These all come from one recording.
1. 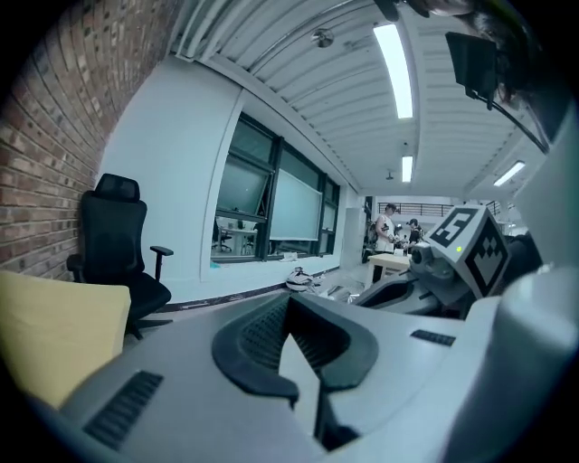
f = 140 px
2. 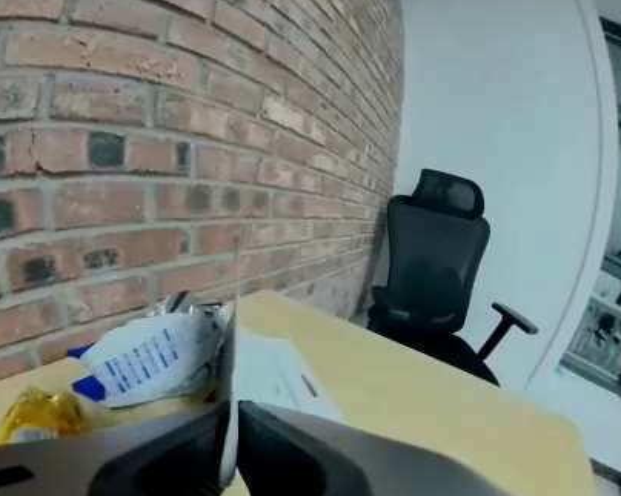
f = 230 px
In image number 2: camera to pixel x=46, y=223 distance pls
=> 0.14 m
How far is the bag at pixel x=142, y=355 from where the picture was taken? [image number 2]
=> 0.13 m
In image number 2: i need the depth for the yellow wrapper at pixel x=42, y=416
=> 0.07 m
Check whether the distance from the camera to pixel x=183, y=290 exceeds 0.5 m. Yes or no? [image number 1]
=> yes
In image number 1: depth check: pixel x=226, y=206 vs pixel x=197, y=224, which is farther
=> pixel x=226, y=206
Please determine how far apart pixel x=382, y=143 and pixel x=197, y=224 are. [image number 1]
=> 3.34 m
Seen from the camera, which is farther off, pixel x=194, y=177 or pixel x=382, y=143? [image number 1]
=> pixel x=382, y=143
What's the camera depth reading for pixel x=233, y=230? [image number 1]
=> 1.90 m
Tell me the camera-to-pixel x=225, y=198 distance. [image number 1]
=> 1.76 m
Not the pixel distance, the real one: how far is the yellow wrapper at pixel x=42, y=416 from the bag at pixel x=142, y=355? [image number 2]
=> 0.11 m
